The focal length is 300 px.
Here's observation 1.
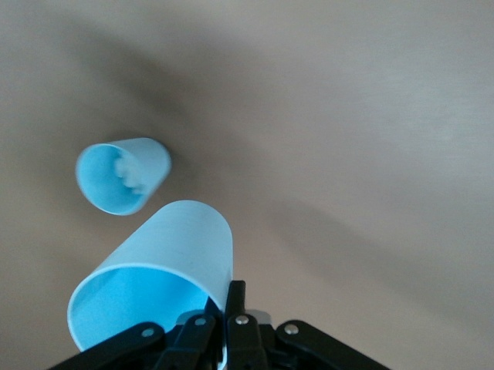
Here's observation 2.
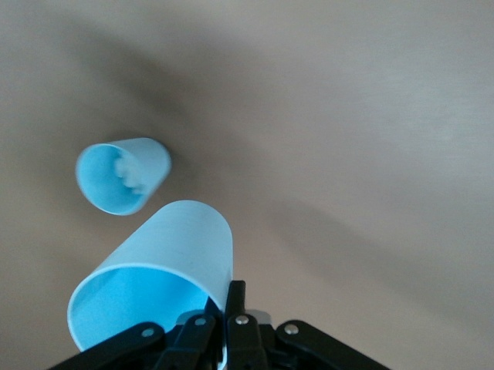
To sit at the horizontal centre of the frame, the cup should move right.
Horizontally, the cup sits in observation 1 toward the left.
